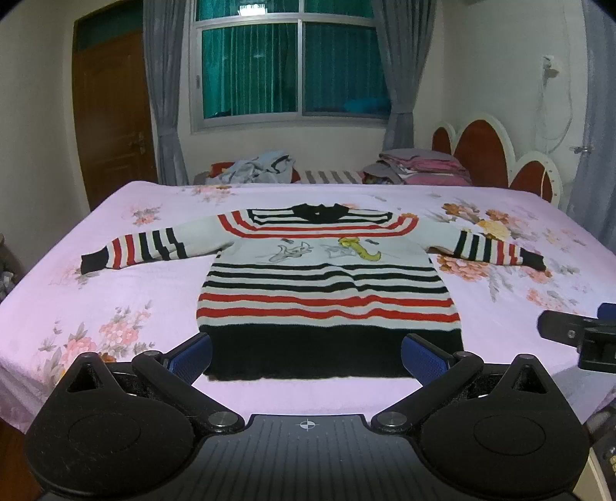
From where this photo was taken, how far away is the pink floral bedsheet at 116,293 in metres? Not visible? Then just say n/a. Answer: Approximately 0.459 m.
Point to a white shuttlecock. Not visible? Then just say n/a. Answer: n/a
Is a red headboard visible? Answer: Yes.
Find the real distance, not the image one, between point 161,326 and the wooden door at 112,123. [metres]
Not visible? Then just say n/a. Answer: Approximately 2.406 m.
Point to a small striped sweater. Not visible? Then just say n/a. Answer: 327,285
